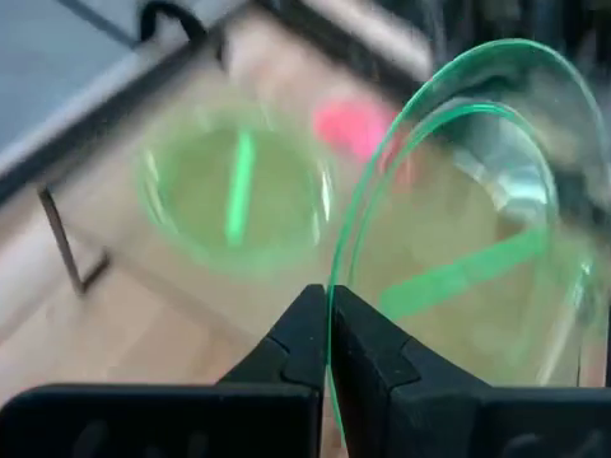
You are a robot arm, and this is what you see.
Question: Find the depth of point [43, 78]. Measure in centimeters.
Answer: 139.9

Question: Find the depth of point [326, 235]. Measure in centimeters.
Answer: 31.8

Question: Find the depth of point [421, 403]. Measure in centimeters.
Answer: 5.1

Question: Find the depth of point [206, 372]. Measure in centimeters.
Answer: 38.9

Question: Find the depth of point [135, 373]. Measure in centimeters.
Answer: 36.9

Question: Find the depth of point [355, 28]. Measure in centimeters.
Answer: 69.7

